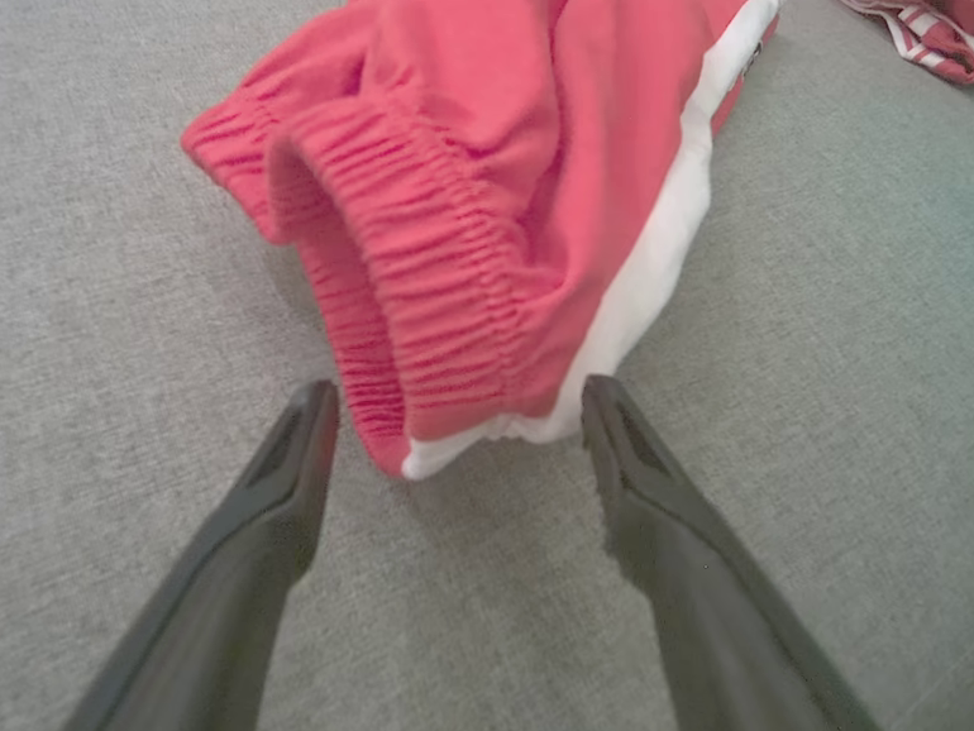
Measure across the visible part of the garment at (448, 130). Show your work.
True span ≈ 10.3 cm
Endpoints: (295, 32), (677, 279)
Span in the image = √((677 - 295)² + (279 - 32)²) = 455 px
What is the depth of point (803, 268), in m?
0.196
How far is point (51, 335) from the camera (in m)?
0.133
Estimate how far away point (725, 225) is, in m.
0.198
